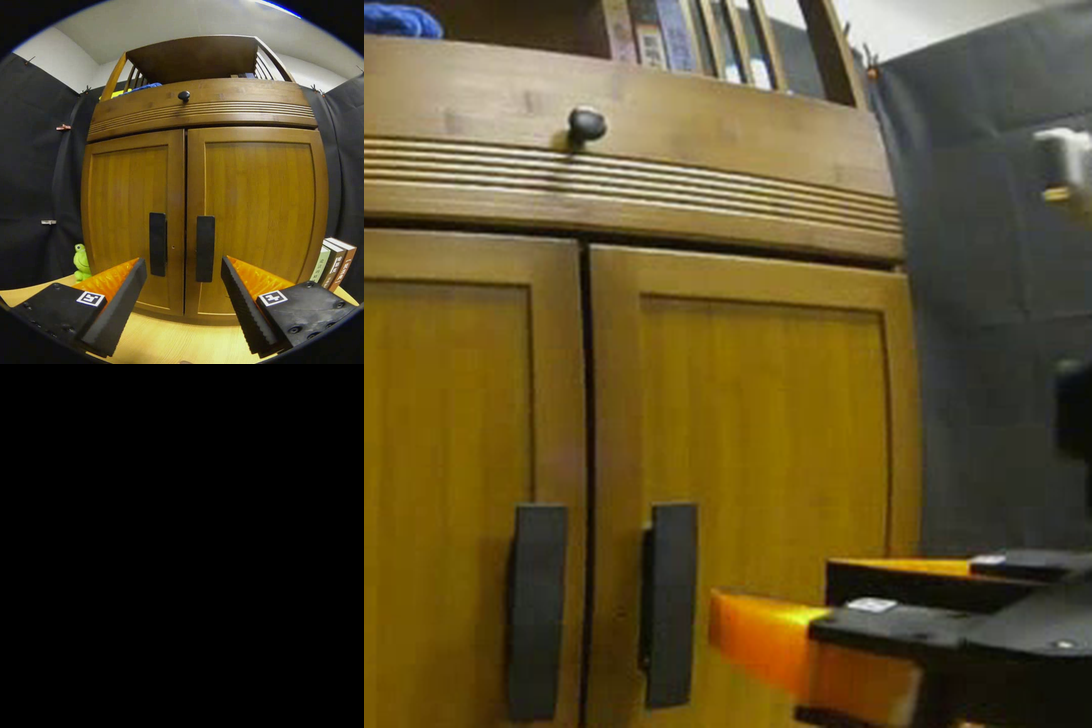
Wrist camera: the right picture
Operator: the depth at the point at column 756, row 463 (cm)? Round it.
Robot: 54 centimetres.
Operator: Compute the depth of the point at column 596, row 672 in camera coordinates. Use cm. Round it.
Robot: 47 centimetres.
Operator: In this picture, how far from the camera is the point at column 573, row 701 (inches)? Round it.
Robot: 18 inches.
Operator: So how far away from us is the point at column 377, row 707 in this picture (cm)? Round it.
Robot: 39 centimetres.
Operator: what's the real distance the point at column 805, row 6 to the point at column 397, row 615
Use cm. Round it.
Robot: 70 centimetres.
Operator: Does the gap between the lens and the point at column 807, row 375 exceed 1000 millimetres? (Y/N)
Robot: N.
